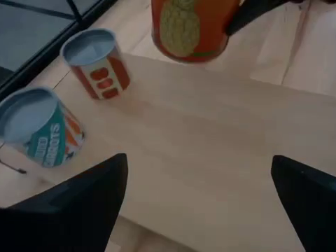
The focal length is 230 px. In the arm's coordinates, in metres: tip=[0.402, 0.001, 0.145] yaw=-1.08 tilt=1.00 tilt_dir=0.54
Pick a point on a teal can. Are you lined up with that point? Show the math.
Teal can: pixel (39, 129)
Going straight down, the gripper lands at: (205, 225)
Gap right in the image: about -0.146 m
Gap up in the image: about 0.071 m
Image right, in the arm's axes = (cos(yaw), sin(yaw)) = (cos(-1.08), sin(-1.08)) = (0.471, -0.882)
Image up, in the arm's axes = (-sin(yaw), cos(yaw)) = (0.882, 0.471)
Move = gap right * image right + gap up * image up = -0.146 * (0.471, -0.882) + 0.071 * (0.882, 0.471) = (-0.006, 0.162) m
Target = tip + move = (0.402, 0.001) + (-0.006, 0.162) = (0.396, 0.163) m
Distance to move = sqrt((-0.006)^2 + 0.162^2) = 0.162 m
Lined up (within 0.02 m)? 0.162 >= 0.02, so no
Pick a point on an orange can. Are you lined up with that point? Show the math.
Orange can: pixel (102, 63)
Going straight down, the gripper lands at: (205, 225)
Gap right in the image: about -0.103 m
Gap up in the image: about 0.155 m
Image right, in the arm's axes = (cos(yaw), sin(yaw)) = (cos(-1.08), sin(-1.08)) = (0.471, -0.882)
Image up, in the arm's axes = (-sin(yaw), cos(yaw)) = (0.882, 0.471)
Move = gap right * image right + gap up * image up = -0.103 * (0.471, -0.882) + 0.155 * (0.882, 0.471) = (0.088, 0.164) m
Target = tip + move = (0.402, 0.001) + (0.088, 0.164) = (0.490, 0.165) m
Distance to move = sqrt(0.088^2 + 0.164^2) = 0.186 m
Lined up (within 0.02 m)? 0.186 >= 0.02, so no
